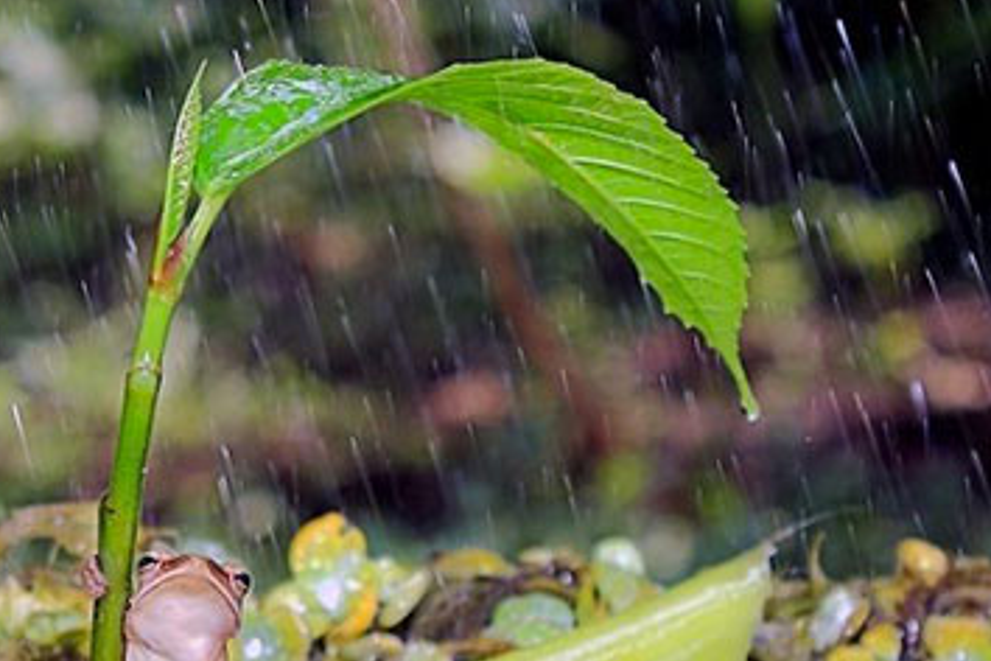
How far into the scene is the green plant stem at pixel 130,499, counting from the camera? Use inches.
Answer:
19.1
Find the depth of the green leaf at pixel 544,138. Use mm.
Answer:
493
